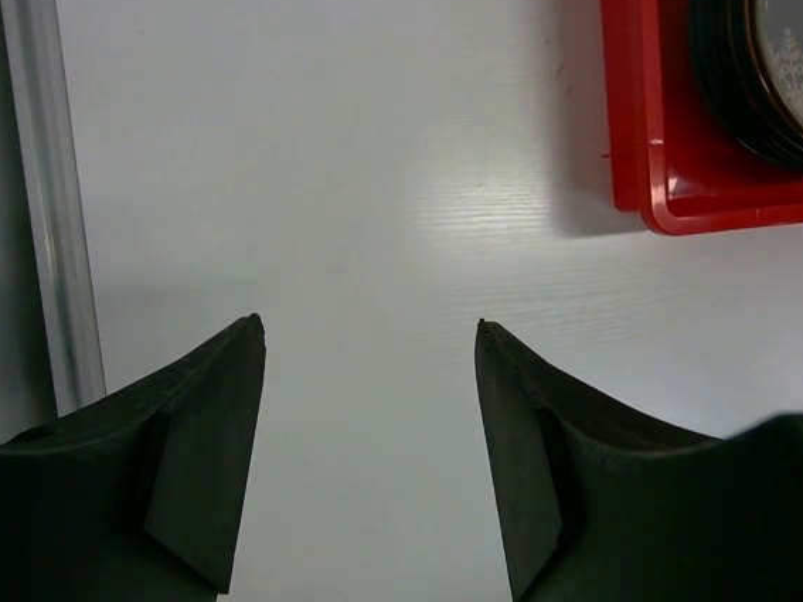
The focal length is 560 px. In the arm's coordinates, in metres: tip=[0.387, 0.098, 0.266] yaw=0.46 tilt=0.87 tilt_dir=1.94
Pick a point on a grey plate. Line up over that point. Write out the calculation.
Grey plate: pixel (800, 14)
Where the gripper would land: (349, 287)
Error right in the image ≈ 0.291 m
Error up in the image ≈ 0.177 m
Image right, in the arm's axes = (cos(yaw), sin(yaw)) = (cos(0.46), sin(0.46)) = (0.896, 0.444)
Image up, in the arm's axes = (-sin(yaw), cos(yaw)) = (-0.444, 0.896)
Move = error right × image right + error up × image up = 0.291 × (0.896, 0.444) + 0.177 × (-0.444, 0.896) = (0.182, 0.288) m
New position = tip + move = (0.387, 0.098) + (0.182, 0.288) = (0.569, 0.386) m
Length of the move = √(0.182² + 0.288²) = 0.341 m
Already lined up (within 0.02 m)? 0.341 ≥ 0.02, so no
